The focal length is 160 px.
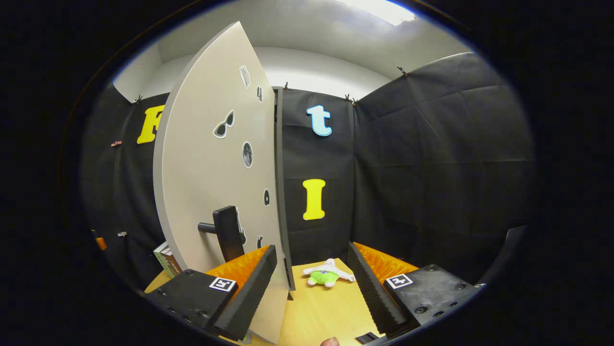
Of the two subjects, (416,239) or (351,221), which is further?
(351,221)

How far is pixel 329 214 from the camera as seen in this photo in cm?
106.7

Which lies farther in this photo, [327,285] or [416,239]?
[416,239]

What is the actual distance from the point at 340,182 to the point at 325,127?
1.501ft

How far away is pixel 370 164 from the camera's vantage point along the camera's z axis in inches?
39.61

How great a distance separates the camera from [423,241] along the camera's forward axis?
579 millimetres

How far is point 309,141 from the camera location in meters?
0.999

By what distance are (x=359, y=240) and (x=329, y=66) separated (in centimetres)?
174.4

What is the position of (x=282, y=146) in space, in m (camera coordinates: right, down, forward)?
(-0.156, -0.213, 0.922)

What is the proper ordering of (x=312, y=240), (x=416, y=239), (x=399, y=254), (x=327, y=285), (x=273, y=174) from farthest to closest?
(x=312, y=240) → (x=399, y=254) → (x=416, y=239) → (x=327, y=285) → (x=273, y=174)

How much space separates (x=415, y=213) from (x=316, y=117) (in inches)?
36.44

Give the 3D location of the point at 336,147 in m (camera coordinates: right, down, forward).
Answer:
(0.209, -0.242, 1.082)

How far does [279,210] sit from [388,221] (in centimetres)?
76.4

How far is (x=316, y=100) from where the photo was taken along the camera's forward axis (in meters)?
1.027

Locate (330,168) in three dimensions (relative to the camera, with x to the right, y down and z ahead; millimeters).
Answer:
(155, -62, 1065)

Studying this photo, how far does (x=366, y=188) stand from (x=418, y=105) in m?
0.729

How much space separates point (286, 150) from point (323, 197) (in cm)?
43.3

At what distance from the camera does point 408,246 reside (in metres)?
0.668

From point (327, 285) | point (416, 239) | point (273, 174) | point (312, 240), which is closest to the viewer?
point (273, 174)

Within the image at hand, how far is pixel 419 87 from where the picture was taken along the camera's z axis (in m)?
0.527

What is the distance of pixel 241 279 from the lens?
0.254 ft

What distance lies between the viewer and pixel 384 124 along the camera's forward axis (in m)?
0.848

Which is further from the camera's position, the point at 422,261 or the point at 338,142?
the point at 338,142
